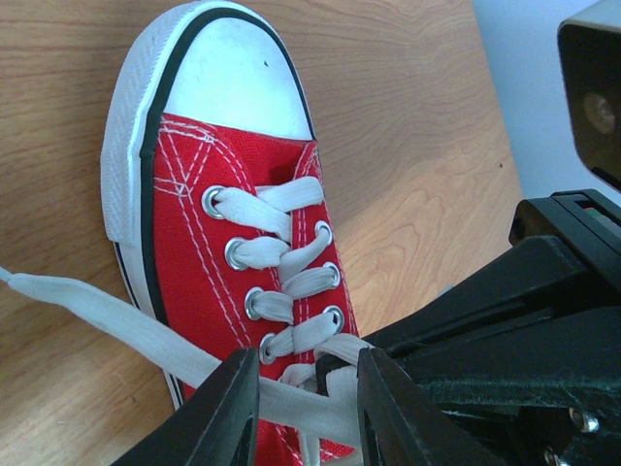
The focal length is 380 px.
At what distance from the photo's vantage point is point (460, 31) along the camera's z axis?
0.45 meters

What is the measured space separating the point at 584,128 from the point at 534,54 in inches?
21.94

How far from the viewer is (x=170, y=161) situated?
0.11m

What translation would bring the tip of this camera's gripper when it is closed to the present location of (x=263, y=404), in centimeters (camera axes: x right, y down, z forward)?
(-1.2, 0.9, 0.2)

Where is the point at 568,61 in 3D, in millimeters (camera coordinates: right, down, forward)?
(58, -39, 84)

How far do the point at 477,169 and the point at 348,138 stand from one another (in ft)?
0.80

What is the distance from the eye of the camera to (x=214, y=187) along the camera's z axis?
110 millimetres

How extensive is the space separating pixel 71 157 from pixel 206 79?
5.3cm

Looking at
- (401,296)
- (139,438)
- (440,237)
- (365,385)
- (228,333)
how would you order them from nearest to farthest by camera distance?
(365,385) → (228,333) → (139,438) → (401,296) → (440,237)

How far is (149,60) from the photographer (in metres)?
0.11

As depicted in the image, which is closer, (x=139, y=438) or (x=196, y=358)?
(x=196, y=358)

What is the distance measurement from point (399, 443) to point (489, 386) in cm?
3.5

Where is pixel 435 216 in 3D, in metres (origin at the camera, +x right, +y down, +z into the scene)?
(0.110, -0.016, 0.325)

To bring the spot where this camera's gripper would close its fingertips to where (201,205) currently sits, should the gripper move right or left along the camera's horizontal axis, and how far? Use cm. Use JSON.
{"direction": "left", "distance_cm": 3.1}

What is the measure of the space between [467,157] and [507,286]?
33.8 centimetres

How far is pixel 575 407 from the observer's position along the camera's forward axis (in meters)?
0.08

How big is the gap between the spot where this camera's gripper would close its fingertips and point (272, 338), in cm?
2.6

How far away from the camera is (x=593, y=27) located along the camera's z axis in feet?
0.24

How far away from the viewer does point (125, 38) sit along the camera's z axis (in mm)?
143

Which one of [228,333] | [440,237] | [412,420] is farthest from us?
[440,237]

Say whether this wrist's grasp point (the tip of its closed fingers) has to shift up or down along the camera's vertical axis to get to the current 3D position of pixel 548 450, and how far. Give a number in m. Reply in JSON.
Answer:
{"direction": "down", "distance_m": 0.022}

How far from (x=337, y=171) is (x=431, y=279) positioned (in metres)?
0.13

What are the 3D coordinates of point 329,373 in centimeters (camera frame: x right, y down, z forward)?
(0.6, 4.0, 10.9)

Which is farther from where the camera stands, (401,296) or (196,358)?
(401,296)

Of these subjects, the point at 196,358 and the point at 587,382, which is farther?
the point at 196,358

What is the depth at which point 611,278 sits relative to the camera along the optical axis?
0.306ft

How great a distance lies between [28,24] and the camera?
0.393ft
